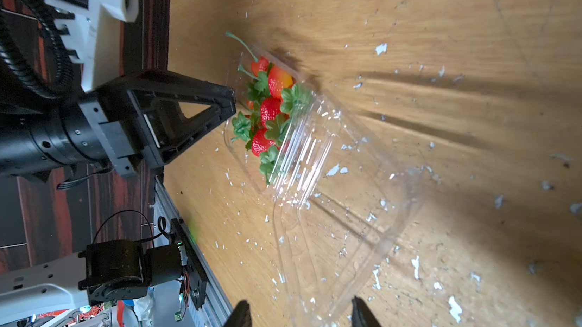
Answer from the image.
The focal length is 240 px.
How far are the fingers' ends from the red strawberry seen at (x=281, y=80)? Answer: Measured at the fingertips, my distance to the red strawberry seen at (x=281, y=80) is 0.157 m.
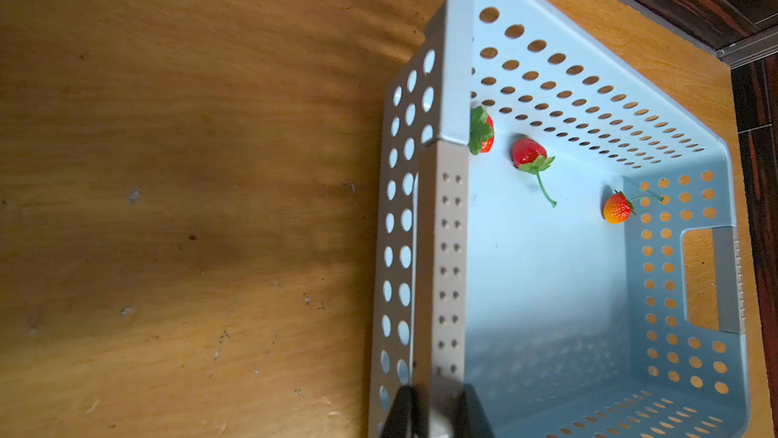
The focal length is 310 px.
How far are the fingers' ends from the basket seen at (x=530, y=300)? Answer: Measured at the fingertips, my distance to the basket seen at (x=530, y=300) is 0.154 m.
